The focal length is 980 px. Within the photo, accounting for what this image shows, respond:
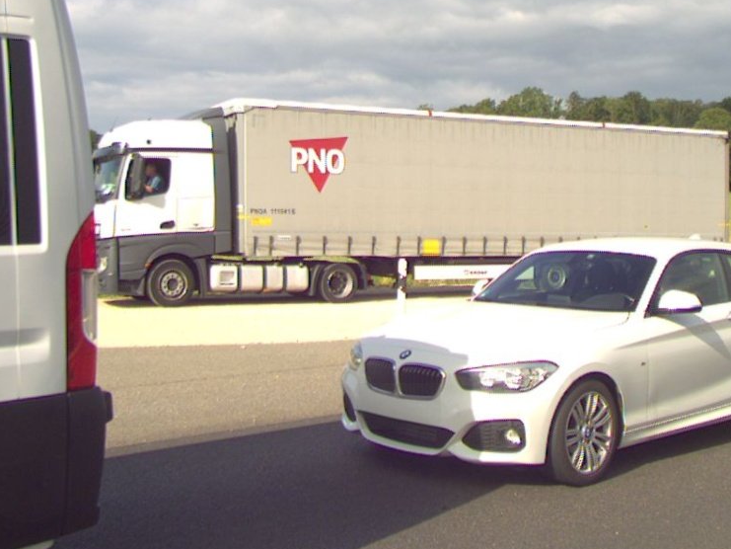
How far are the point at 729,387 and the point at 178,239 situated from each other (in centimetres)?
1399

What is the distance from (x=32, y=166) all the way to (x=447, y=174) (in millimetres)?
19133

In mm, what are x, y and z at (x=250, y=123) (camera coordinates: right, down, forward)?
(-2362, -2965, 19888)

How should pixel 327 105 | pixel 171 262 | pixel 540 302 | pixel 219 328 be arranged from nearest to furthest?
pixel 540 302
pixel 219 328
pixel 171 262
pixel 327 105

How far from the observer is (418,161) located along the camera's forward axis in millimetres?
21686

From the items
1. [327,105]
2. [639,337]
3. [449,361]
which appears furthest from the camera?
[327,105]

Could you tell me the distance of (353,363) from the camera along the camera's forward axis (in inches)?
257

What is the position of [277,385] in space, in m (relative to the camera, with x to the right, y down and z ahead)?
(-0.82, 0.99, 9.17)

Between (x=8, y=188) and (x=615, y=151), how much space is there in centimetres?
2240

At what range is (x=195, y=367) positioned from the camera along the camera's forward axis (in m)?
10.4

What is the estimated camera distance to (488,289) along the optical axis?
7.40 meters

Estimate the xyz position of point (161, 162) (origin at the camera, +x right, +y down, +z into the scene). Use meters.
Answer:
(-4.52, -2.38, 21.52)

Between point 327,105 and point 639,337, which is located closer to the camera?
point 639,337

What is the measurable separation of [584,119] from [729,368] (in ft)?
57.5

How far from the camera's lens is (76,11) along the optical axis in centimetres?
332

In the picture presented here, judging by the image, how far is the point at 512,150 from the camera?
22.8m

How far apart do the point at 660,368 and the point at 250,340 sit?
7.93m

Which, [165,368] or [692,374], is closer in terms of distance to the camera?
[692,374]

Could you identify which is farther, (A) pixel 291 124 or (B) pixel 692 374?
(A) pixel 291 124

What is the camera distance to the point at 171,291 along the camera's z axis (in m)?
19.3

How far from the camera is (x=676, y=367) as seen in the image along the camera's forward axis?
6407 mm

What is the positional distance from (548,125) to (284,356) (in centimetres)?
1367

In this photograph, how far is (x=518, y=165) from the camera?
22847mm
